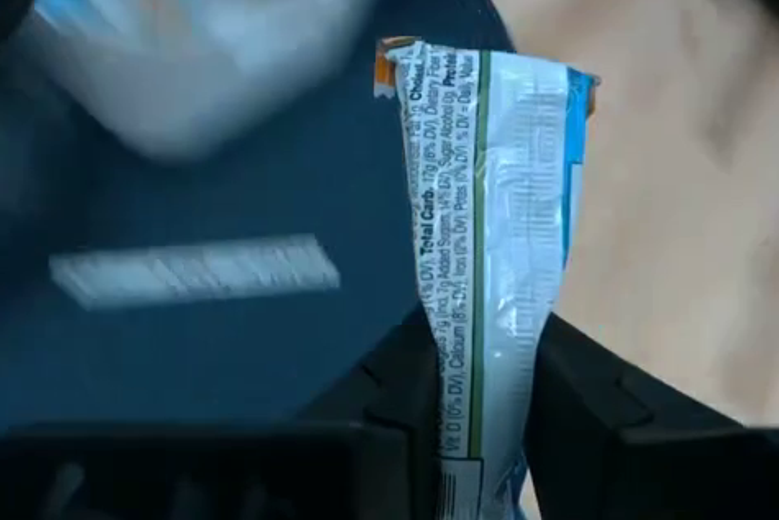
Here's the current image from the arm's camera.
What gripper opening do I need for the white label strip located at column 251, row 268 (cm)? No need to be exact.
Roughly 2cm.
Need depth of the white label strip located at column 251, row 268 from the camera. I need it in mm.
Close to 215mm.
